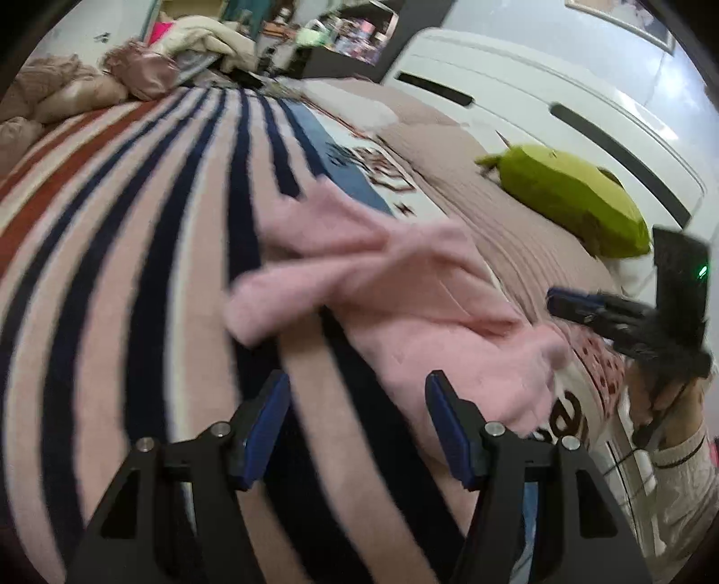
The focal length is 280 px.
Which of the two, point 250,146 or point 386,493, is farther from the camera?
point 250,146

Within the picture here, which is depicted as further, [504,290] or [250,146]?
[250,146]

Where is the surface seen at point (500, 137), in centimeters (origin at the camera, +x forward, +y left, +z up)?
(66.5, -44.9, 52.6)

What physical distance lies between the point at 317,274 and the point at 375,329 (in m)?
0.05

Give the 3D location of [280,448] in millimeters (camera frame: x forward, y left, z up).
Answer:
(126, 41, -75)

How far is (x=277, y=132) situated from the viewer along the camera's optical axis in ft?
1.60

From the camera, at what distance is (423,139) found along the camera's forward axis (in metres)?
0.56

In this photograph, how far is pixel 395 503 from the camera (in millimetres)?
123

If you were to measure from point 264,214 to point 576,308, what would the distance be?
30.3 cm

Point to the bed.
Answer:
[113,224]

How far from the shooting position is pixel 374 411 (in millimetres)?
161

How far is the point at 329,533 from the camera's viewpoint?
102mm

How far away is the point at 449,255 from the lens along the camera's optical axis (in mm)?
167

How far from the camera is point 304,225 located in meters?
0.19

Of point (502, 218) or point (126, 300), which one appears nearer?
point (126, 300)

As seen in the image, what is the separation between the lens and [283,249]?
0.772 feet

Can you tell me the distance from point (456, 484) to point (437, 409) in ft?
0.29

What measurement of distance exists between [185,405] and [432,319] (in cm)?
15.8
